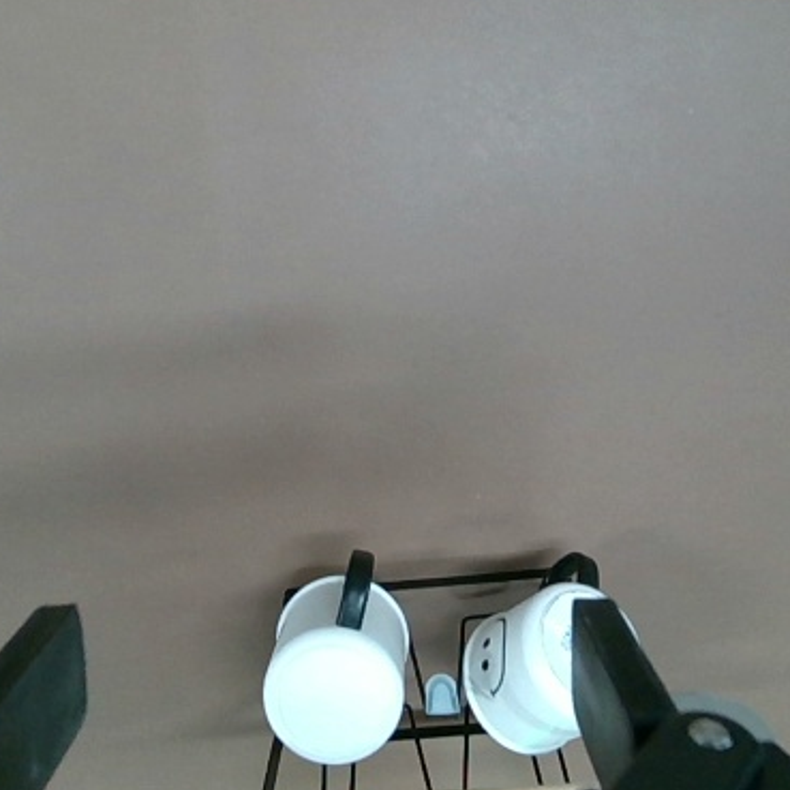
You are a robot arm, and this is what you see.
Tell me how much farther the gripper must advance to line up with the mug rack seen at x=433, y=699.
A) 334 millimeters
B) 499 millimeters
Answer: A)
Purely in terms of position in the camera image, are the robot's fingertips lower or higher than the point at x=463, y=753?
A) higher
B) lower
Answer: A)
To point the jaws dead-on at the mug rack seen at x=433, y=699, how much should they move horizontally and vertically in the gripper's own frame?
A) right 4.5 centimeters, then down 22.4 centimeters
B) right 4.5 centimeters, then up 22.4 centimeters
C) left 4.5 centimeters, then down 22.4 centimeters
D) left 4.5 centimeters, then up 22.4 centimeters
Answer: A)
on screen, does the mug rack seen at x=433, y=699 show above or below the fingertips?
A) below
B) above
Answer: A)
